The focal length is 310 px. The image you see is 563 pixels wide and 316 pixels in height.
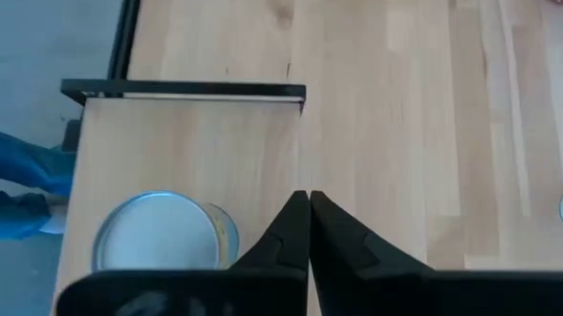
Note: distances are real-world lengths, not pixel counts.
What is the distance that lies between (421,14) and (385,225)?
12.86 inches

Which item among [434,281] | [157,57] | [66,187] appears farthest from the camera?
[66,187]

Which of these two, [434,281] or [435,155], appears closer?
[434,281]

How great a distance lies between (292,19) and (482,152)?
33.3 cm

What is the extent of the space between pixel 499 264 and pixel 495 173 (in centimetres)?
12.0

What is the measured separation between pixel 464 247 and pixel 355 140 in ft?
0.65

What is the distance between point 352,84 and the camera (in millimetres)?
450

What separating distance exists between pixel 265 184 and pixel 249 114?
0.07 metres

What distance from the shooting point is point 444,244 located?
40.6 centimetres

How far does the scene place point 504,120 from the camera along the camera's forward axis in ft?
1.46

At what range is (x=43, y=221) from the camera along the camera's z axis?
3.411 feet

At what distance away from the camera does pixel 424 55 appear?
0.46m

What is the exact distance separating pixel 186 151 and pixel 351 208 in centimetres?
23.7

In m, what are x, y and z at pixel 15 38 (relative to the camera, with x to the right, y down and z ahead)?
(-1.141, -0.513, 1.285)

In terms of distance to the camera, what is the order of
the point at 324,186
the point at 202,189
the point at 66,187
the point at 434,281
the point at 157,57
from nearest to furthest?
the point at 434,281, the point at 202,189, the point at 324,186, the point at 157,57, the point at 66,187

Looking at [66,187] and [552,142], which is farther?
[66,187]

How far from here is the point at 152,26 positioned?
0.46 m

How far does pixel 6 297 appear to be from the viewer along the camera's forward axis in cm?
109.4

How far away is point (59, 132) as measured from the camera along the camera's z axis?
121.0 centimetres

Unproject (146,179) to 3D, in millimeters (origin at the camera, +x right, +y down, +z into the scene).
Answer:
(-117, 18, 266)

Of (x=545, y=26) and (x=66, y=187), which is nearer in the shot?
(x=545, y=26)

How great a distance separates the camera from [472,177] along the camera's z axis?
42.6 cm

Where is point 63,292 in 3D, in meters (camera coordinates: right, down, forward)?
(-0.024, 0.015, 0.033)
